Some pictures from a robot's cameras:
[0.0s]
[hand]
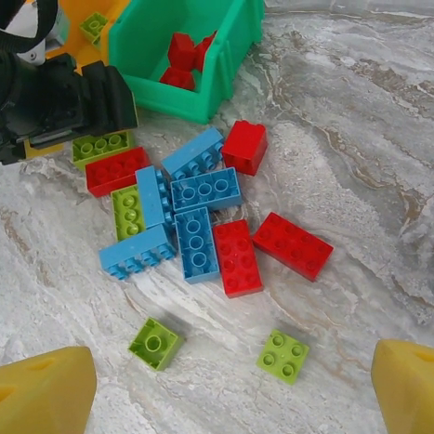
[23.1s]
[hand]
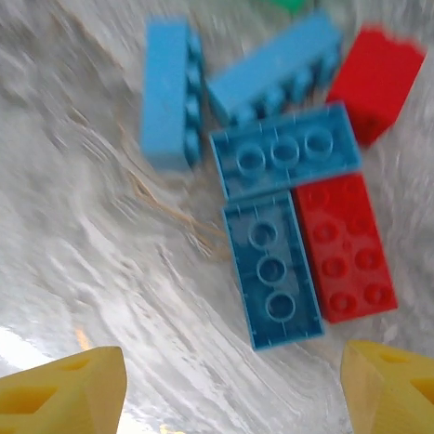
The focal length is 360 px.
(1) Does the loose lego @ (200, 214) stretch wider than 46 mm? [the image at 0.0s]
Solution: no
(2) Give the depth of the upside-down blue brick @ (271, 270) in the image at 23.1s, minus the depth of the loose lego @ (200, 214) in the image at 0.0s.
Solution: -178 mm
